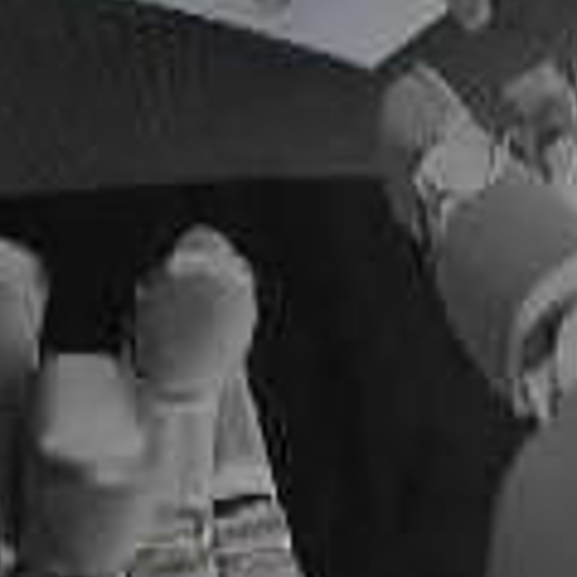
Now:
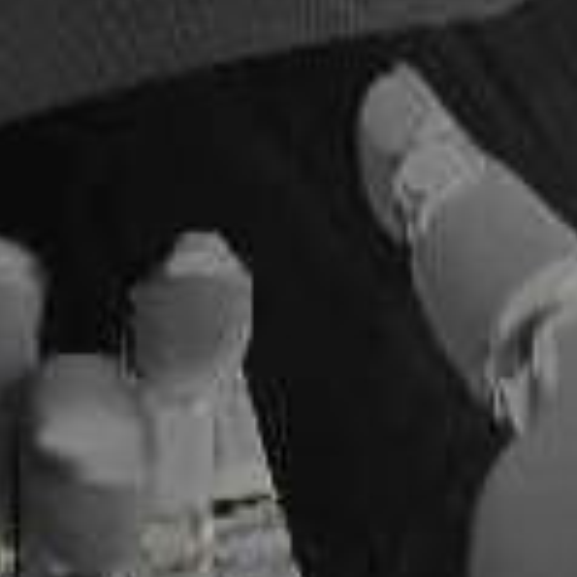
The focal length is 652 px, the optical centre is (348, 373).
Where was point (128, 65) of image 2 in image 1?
[42, 178]
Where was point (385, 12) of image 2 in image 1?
[318, 166]
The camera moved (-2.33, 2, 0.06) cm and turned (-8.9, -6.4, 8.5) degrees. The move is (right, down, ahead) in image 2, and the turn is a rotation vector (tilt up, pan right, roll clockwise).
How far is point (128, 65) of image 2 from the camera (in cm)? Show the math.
In image 1: (42, 178)
Lens distortion: too large to triangulate
Depth ≈ 30.9 cm
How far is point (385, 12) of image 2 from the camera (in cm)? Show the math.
In image 1: (318, 166)
Lens distortion: too large to triangulate
Depth ≈ 49.8 cm
